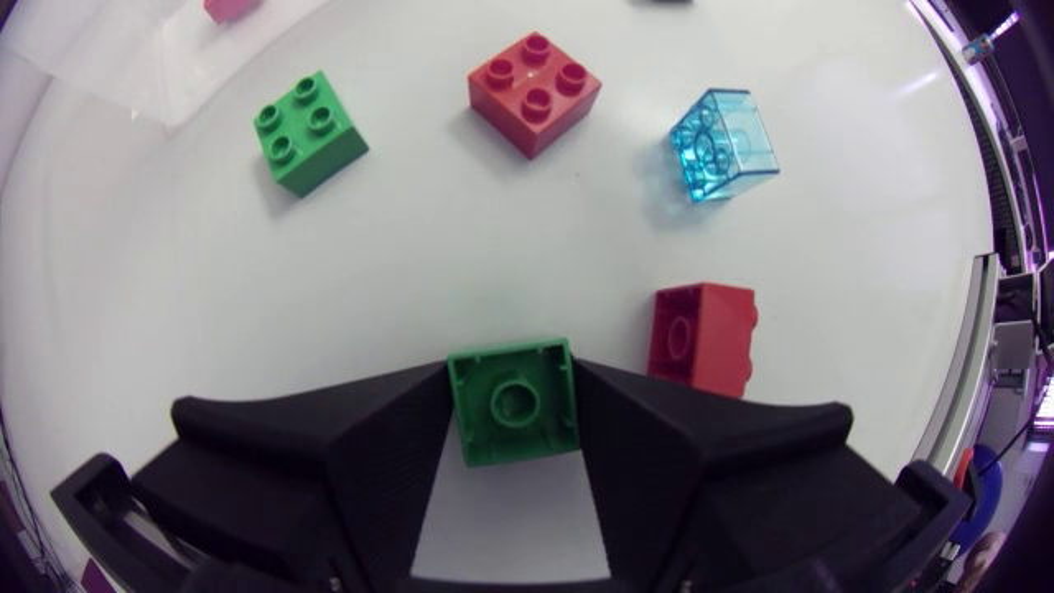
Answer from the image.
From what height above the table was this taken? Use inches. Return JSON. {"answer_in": 4.7}
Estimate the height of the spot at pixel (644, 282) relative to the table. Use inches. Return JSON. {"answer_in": 0.0}
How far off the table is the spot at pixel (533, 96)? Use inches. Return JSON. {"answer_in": 0.7}
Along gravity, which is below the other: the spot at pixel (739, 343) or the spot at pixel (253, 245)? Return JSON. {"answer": "spot at pixel (253, 245)"}
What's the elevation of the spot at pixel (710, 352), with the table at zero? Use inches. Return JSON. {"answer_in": 1.2}
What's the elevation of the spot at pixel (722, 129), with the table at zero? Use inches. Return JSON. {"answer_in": 1.1}
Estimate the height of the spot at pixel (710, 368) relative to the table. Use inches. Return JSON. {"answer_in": 1.2}
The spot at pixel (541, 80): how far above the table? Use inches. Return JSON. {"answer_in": 0.7}
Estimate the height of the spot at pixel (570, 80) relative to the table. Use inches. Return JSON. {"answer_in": 0.9}
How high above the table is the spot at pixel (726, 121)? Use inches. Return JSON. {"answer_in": 1.2}
